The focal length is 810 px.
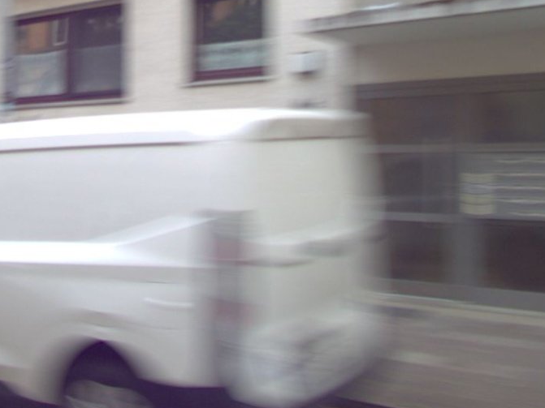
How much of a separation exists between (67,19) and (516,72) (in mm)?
5410

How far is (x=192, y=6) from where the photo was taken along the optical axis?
926 cm

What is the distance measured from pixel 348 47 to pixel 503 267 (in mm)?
2422

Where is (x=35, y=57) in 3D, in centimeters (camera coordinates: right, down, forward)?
(-321, -194, 1067)

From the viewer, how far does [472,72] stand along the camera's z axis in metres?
7.87

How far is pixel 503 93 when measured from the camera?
25.6 ft

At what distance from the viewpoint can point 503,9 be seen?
24.7 feet

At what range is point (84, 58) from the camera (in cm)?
1014

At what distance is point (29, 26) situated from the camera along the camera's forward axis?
1117 centimetres

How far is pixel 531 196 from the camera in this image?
24.9 feet

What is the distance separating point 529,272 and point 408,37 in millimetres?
2291

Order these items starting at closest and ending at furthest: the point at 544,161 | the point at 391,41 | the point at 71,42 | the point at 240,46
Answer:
the point at 544,161 < the point at 391,41 < the point at 240,46 < the point at 71,42

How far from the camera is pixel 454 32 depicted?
7916 mm

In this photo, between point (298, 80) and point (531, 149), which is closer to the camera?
point (531, 149)

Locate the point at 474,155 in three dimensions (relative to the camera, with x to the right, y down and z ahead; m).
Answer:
(1.70, -0.43, 7.71)

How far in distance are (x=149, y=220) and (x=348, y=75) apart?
5029mm

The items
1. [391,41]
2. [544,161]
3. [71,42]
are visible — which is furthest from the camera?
[71,42]

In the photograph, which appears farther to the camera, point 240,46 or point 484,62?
point 240,46

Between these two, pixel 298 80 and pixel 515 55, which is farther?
pixel 298 80

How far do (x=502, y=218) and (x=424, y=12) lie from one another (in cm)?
189

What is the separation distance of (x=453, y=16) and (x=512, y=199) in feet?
5.29

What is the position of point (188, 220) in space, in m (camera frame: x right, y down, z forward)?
(-0.37, 0.07, 3.55)

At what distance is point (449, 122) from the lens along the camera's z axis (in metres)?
8.00
